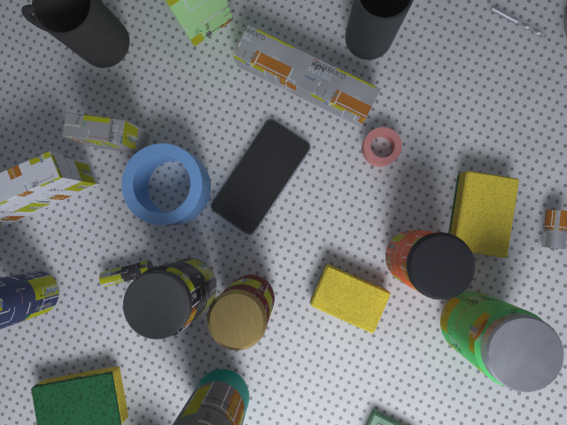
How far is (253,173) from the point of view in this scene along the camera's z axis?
0.517 meters

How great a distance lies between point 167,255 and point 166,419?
0.230 meters

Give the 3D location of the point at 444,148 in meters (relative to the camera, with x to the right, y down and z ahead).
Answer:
(0.223, -0.089, 0.514)

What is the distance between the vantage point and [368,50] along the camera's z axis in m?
0.493

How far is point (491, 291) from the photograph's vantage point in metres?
0.506

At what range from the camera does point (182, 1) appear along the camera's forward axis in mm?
439

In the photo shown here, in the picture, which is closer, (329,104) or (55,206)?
(329,104)

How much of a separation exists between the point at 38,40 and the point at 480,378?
790mm

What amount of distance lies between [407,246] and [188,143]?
32.7 cm

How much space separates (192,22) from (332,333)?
0.456 metres

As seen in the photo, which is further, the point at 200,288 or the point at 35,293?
the point at 35,293

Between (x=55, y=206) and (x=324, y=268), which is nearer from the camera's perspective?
(x=324, y=268)

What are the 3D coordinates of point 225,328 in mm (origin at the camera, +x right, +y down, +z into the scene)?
(-62, 125, 400)

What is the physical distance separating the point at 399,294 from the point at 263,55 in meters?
0.371

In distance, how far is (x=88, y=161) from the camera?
0.530 m

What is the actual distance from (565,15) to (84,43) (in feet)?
2.089

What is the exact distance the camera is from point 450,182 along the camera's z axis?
51.3 cm

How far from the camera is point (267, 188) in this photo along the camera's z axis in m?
0.516

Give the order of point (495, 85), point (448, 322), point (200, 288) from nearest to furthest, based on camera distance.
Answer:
point (200, 288), point (448, 322), point (495, 85)

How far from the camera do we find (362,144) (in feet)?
1.675

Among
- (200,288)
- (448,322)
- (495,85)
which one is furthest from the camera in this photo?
(495,85)

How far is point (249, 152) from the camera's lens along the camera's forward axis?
519 mm

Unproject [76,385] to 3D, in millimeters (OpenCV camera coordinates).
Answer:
(-280, 234, 503)
